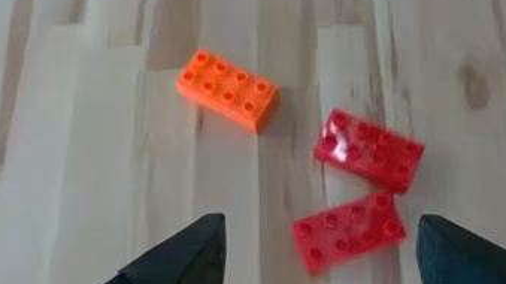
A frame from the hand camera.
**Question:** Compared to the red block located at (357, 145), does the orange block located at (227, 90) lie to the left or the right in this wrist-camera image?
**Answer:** left

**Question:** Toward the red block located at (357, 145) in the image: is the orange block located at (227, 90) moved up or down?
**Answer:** down

